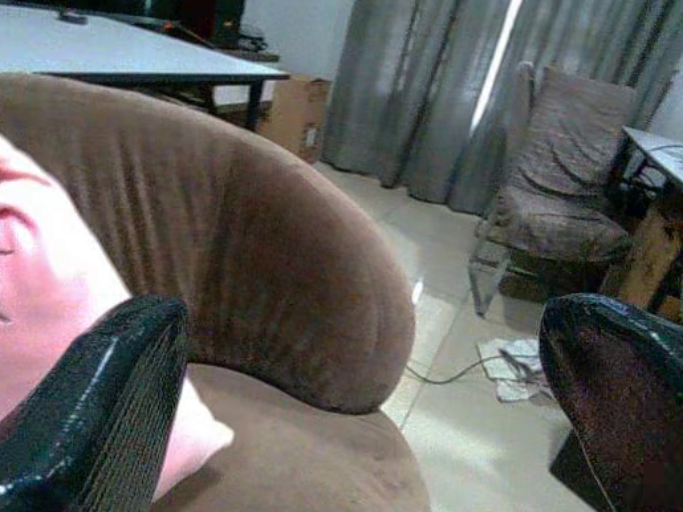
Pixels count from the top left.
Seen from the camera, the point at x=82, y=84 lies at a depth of 73.7 cm.
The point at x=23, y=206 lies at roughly 31.4 cm from the camera.
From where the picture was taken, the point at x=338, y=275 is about 71.2 cm away.
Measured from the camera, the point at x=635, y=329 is 7.9 cm away.
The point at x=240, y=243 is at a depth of 74.5 cm.
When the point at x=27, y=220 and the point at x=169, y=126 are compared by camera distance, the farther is the point at x=169, y=126.
